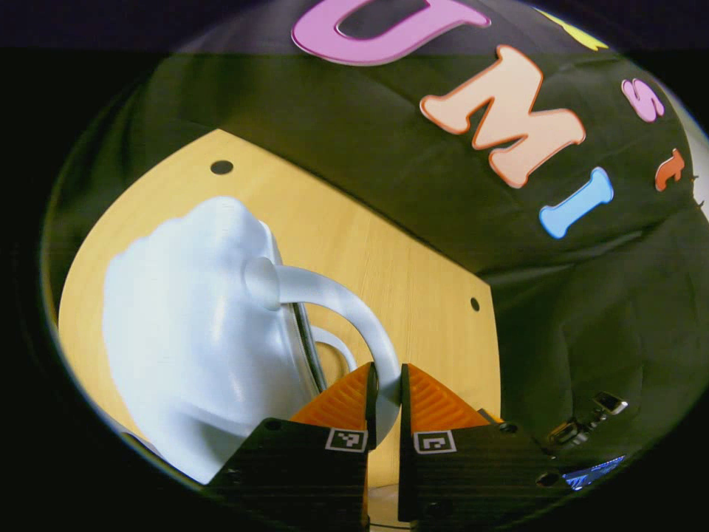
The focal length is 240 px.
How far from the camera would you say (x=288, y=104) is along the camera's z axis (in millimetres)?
393

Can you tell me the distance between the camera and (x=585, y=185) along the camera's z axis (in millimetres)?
364

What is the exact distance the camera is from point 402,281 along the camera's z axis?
0.583 m

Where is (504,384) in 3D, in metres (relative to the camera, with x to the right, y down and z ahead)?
(0.598, 0.566, 0.714)

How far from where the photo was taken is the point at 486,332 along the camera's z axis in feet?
2.239

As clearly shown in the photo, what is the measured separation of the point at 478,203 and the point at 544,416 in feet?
3.118

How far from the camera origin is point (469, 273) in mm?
798

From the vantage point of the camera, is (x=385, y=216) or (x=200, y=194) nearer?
(x=200, y=194)

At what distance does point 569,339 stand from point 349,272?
2.770 ft

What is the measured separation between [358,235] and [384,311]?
220mm

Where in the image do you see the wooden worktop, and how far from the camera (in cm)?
(371, 251), 57.6 cm

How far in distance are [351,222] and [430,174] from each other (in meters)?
0.234

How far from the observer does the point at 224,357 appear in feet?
0.321

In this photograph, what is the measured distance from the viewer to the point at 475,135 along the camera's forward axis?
1.202 feet

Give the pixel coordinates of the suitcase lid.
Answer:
[194,332]

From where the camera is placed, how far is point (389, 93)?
333mm

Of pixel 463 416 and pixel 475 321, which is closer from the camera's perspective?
pixel 463 416

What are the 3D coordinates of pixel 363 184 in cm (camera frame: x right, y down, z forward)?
(1.8, -23.1, 55.8)

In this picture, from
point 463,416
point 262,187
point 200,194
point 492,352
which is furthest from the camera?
point 492,352
